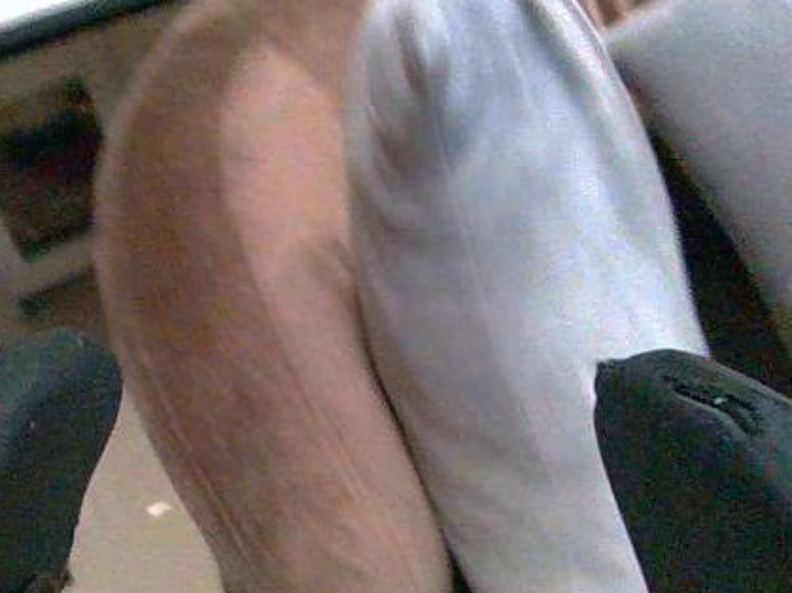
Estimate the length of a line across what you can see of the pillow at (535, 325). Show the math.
Physical size ≈ 16.4 cm
Endpoints: (376, 366), (686, 288)
Apparent size = √((686 - 376)² + (366 - 288)²) = 320 px
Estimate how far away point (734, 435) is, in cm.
7.3
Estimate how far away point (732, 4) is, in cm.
48.8
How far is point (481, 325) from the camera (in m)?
0.357
